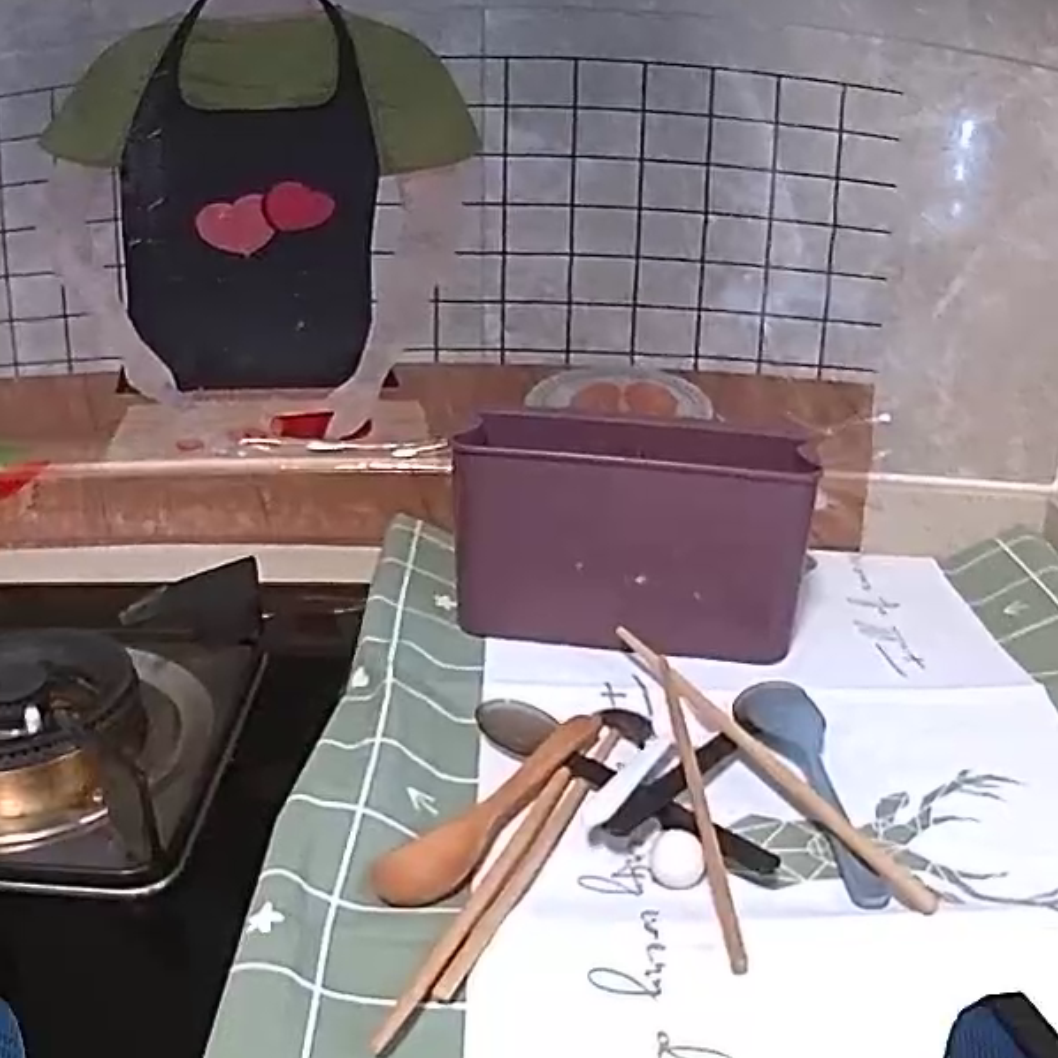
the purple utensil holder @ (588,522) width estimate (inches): 7.1
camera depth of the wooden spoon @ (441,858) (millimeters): 406
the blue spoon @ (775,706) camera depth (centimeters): 50.6
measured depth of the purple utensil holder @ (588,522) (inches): 21.4
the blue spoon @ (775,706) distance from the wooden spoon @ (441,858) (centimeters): 19.3
